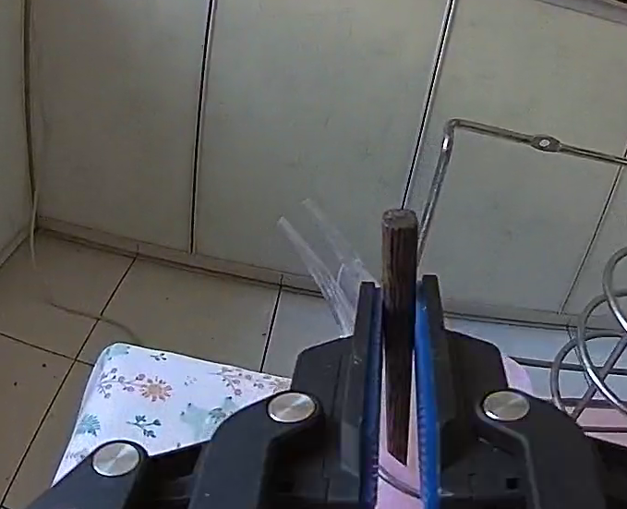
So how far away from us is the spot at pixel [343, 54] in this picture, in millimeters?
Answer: 886 millimeters
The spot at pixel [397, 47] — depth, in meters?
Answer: 0.87 meters
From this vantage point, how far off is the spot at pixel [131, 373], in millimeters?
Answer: 348 millimeters
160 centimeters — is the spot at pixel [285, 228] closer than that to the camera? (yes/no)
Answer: yes
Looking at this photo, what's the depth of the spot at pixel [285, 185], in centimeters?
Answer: 103 centimeters
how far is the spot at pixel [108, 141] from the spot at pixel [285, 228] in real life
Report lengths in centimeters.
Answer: 38 centimeters
